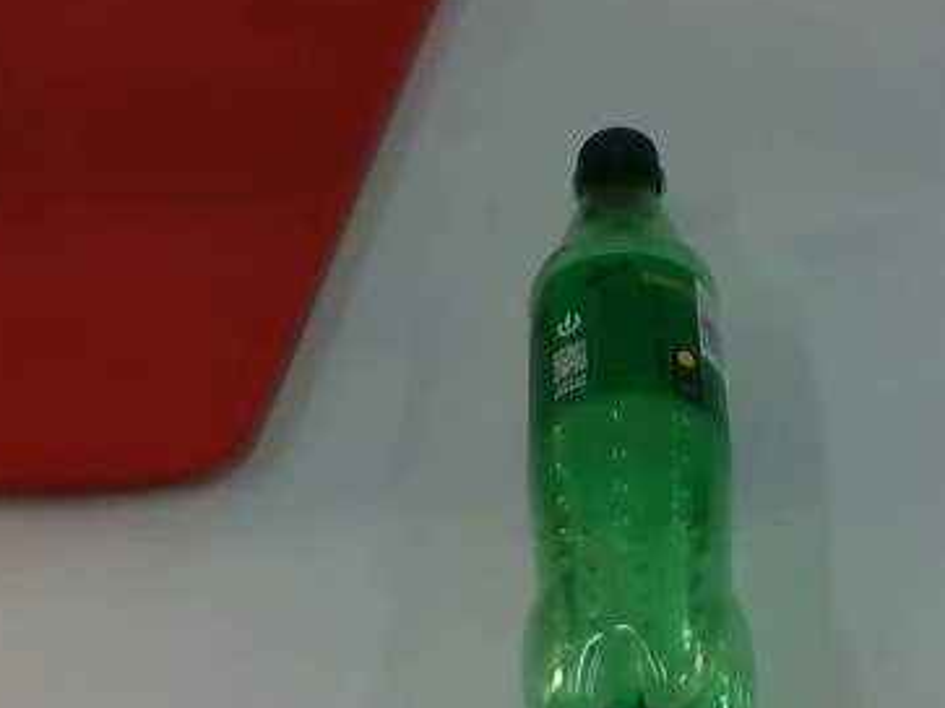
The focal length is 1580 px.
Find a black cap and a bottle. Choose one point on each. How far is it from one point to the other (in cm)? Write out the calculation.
Black cap: pixel (615, 157), depth ~ 54.6 cm
Bottle: pixel (639, 649), depth ~ 41.7 cm
Offset across the image ~ 15.7 cm
Depth offset = 54.6 - 41.7 = 12.9 cm
Distance = sqrt(offset across the image**2 + depth offset**2) = sqrt(15.7**2 + 12.9**2) = 20.3 cm
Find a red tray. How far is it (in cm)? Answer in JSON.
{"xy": [32, 196], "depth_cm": 61.4}
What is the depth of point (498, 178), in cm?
60.7
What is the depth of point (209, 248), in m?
0.588
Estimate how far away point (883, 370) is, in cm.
52.9
